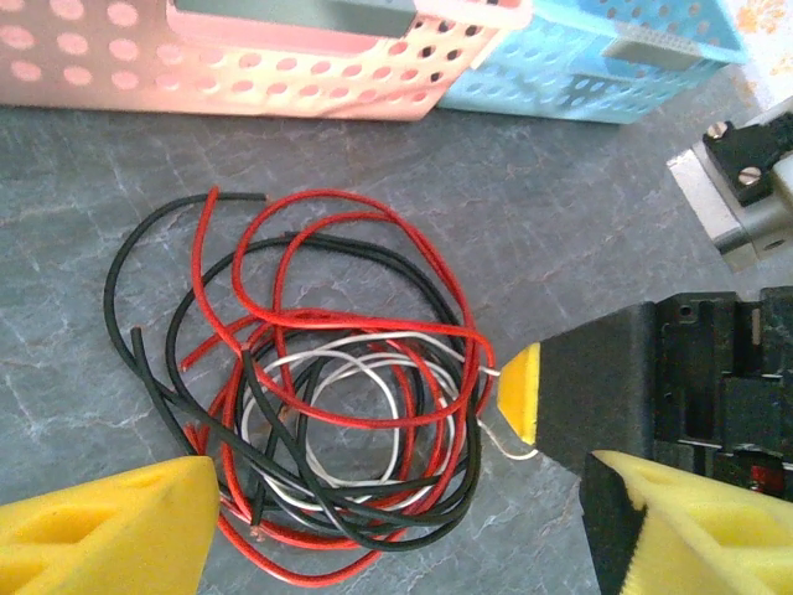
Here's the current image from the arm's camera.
Q1. am I lined up on the pink basket at pixel [136, 55] to within 5.1 cm
A1. No.

Q2. How far are the fingers' ends from the blue basket at pixel [599, 61]?
A2. Something like 25.8 cm.

Q3. How far is the pink basket at pixel [136, 55] in front of your fingers, counting only the gripper's forward direction?
A3. That'd be 11.8 cm.

